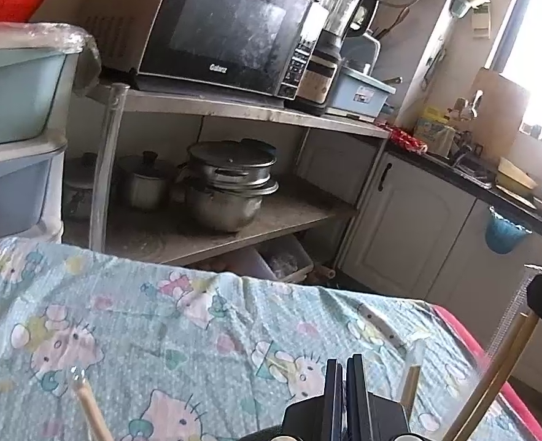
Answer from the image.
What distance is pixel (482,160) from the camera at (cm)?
~161.7 centimetres

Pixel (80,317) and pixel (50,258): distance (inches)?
~4.7 inches

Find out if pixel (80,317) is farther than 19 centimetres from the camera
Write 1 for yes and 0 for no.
1

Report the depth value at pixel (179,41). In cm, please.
~60.7 centimetres

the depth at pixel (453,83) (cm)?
~174.9 centimetres

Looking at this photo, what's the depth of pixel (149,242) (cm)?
~85.2 centimetres

